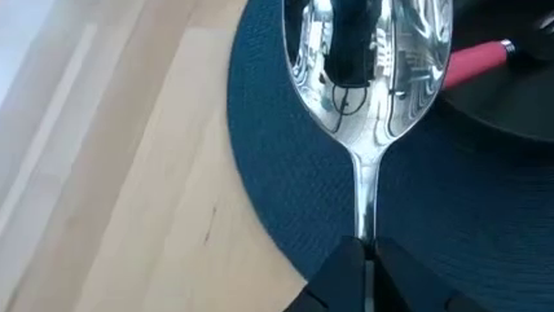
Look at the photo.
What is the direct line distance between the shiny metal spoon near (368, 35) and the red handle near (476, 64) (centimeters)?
12.9cm
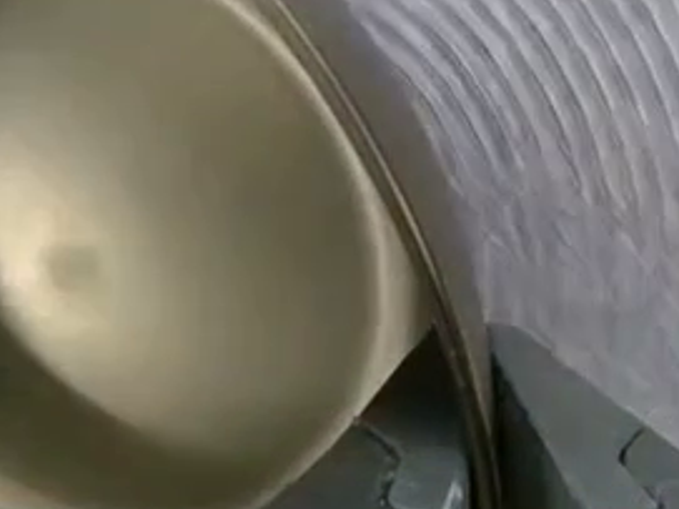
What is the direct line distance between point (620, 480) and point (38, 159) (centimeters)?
11.3cm
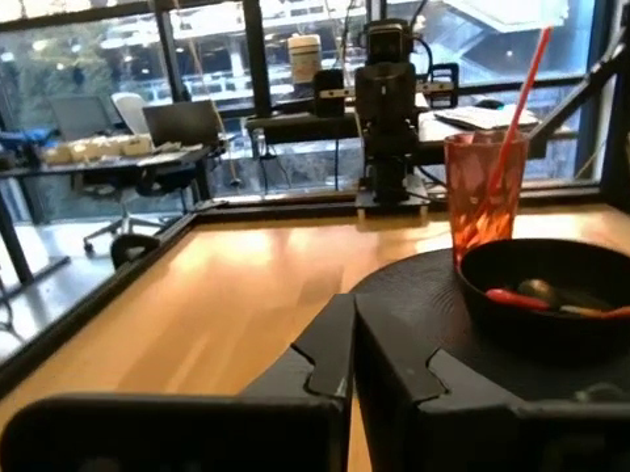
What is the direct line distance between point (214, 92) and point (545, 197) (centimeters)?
319.7cm
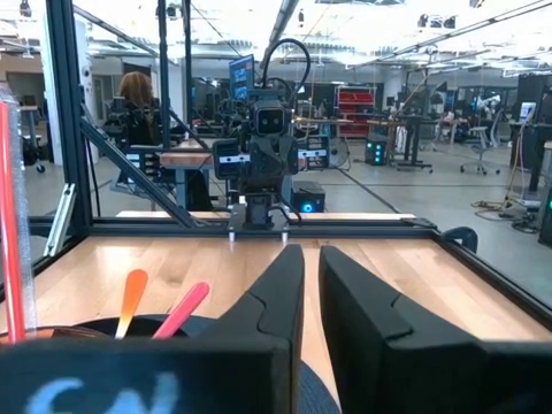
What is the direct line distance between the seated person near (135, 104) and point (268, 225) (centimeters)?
177.1cm
